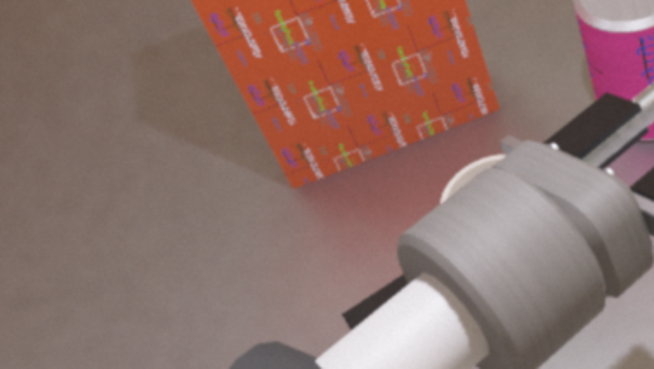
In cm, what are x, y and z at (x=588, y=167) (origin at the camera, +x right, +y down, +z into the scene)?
(10.1, -0.6, 43.6)

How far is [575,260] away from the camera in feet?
1.373

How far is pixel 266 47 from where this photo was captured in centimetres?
75.3

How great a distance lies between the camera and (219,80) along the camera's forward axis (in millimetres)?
958

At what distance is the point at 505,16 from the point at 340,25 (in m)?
0.198

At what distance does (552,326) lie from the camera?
420 millimetres

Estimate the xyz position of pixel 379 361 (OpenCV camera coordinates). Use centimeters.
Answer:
(1.9, 6.4, 41.8)

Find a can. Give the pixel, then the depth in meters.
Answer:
[637,32], 0.688 meters

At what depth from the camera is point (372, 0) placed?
74.2 cm

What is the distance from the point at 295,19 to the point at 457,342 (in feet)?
1.198

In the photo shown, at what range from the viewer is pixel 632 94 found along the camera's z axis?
73.1 centimetres

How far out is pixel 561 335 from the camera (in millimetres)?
427

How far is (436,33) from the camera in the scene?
771 mm
